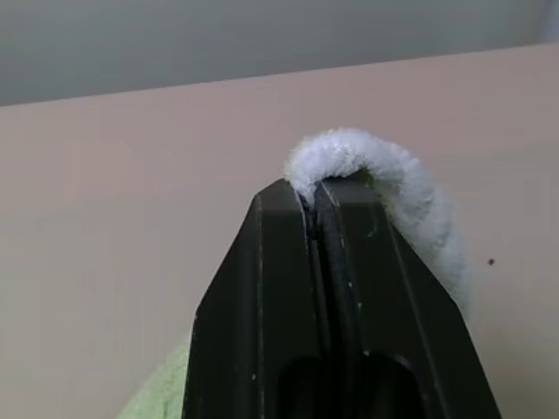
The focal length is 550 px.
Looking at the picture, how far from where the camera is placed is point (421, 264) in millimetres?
72

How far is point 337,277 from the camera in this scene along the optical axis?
70 millimetres

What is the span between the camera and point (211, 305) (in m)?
0.07

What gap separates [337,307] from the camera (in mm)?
68

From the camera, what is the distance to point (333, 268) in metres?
0.07

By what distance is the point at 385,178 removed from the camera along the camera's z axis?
0.10 m

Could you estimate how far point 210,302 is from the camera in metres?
0.07

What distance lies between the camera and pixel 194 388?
0.06m
